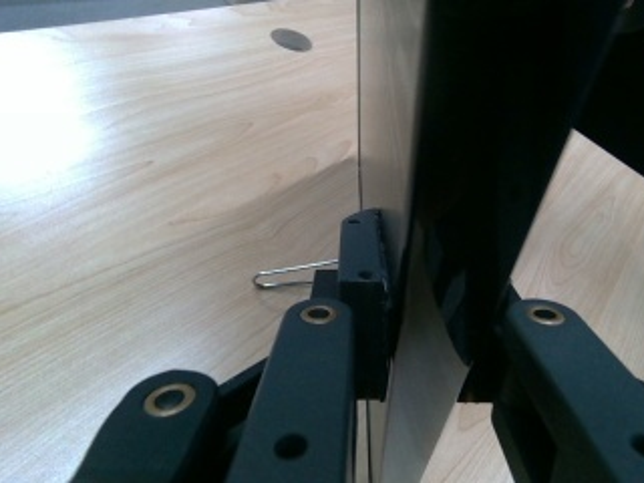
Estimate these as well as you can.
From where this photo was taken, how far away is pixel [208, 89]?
16.1 inches
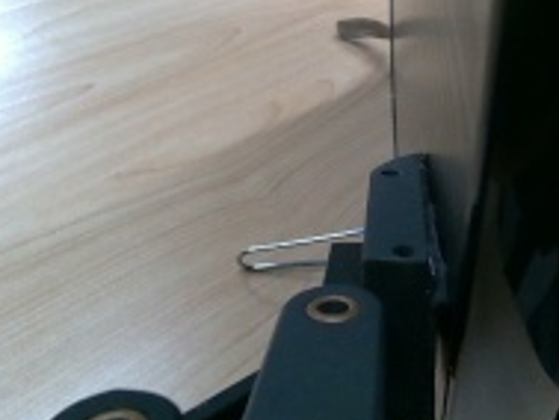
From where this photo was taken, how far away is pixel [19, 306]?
10.5 inches
